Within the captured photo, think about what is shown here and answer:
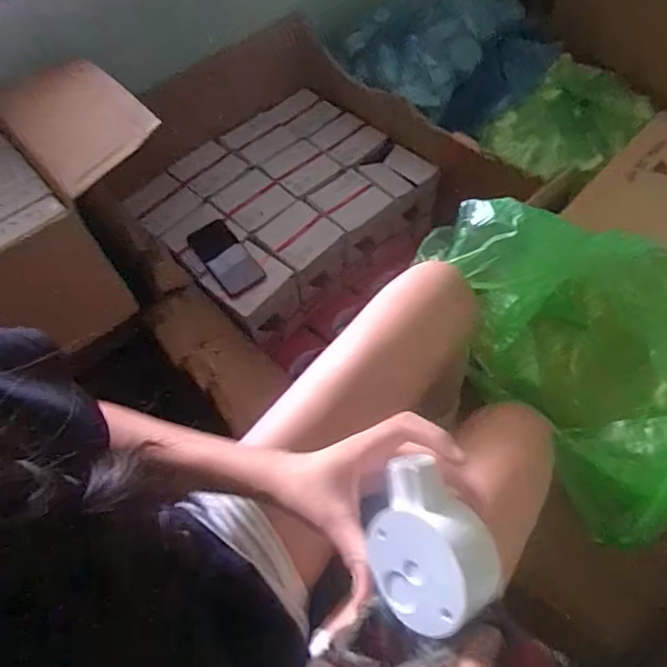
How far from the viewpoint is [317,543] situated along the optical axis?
545 mm

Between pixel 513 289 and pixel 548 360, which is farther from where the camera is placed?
pixel 548 360

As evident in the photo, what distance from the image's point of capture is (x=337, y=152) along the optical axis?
43.21 inches

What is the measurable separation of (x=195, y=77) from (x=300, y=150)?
10.18 inches

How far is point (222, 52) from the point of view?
1058mm

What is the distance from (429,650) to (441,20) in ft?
3.814

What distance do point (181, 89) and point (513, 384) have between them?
2.905 feet

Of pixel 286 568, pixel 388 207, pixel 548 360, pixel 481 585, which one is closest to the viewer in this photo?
pixel 481 585

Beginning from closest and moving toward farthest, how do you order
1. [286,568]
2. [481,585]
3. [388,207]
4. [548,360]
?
[481,585] < [286,568] < [548,360] < [388,207]

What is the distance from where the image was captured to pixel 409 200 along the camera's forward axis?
1.055m

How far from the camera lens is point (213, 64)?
1072 millimetres

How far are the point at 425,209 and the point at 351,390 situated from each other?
654mm

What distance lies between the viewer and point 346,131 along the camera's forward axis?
111.1cm

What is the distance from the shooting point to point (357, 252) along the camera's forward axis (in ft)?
3.490

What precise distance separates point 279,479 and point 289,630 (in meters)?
0.171

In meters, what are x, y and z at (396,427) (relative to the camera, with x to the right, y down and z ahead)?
(0.037, 0.055, 0.312)

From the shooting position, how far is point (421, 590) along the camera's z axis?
0.912 feet

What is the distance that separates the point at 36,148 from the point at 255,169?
433 mm

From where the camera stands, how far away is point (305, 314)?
1.040 metres

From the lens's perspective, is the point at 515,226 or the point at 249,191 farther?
the point at 249,191

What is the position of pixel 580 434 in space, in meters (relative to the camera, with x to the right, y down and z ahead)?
(0.295, 0.121, 0.637)

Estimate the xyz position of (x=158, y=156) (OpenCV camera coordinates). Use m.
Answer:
(-0.390, -0.394, 1.186)

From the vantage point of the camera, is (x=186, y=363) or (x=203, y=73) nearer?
(x=186, y=363)
